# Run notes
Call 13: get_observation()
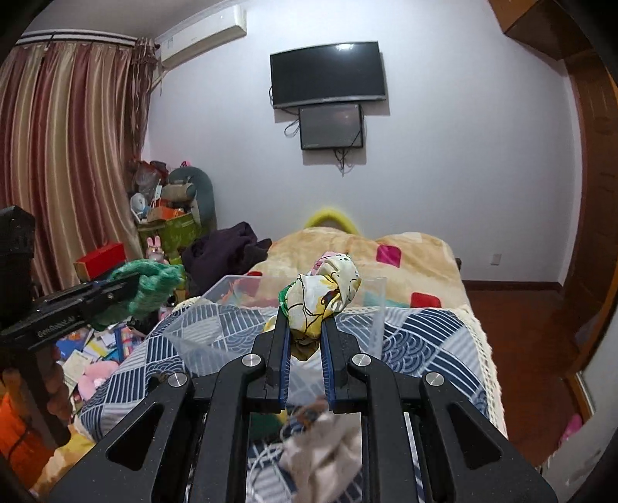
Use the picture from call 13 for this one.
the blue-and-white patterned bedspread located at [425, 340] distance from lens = 25.6 centimeters
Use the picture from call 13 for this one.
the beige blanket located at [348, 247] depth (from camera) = 80.6 centimeters
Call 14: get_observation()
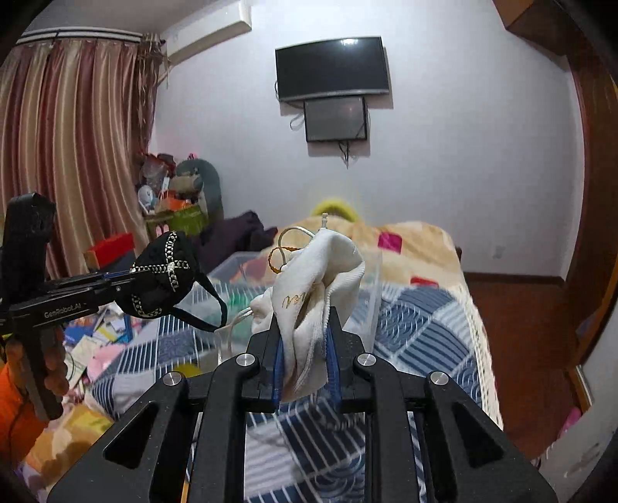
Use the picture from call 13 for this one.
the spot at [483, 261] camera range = 138.6 centimeters
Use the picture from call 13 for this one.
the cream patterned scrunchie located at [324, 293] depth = 11.6 centimeters
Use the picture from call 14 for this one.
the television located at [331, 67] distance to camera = 116.5 centimeters
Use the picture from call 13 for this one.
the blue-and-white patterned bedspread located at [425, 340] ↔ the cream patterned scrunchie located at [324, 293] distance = 21.7 centimeters
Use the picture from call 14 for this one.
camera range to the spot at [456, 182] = 128.5 centimeters
